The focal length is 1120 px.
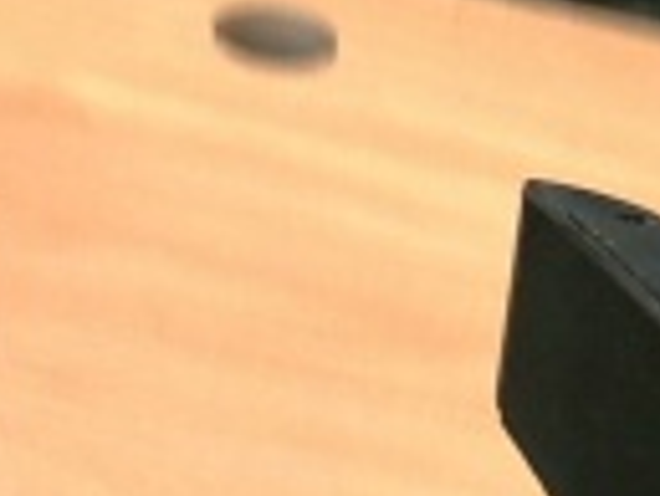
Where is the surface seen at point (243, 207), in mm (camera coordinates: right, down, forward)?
(-28, -13, 350)

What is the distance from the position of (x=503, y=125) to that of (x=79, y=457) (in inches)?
8.67

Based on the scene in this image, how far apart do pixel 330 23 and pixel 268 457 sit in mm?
230

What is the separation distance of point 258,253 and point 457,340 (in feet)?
0.205

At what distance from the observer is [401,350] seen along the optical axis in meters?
0.313

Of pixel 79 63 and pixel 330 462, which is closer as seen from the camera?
pixel 330 462

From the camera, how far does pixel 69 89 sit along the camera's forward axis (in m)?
0.382

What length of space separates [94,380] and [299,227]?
3.64 inches

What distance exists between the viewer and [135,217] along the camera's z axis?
0.336 meters

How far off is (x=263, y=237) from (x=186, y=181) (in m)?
0.035

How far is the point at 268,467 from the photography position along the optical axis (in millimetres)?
271

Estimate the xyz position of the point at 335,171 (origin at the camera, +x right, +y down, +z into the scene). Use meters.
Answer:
(0.000, -0.026, 0.374)

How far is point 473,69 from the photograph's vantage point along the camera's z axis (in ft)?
1.473

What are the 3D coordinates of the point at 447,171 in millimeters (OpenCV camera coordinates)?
(38, -26, 387)

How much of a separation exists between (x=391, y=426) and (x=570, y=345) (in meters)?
0.195

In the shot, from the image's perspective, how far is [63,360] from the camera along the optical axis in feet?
0.932

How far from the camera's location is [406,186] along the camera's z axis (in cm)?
37.5

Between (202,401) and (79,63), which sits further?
(79,63)

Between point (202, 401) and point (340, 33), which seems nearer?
point (202, 401)

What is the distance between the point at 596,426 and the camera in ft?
0.310

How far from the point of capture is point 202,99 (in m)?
0.394
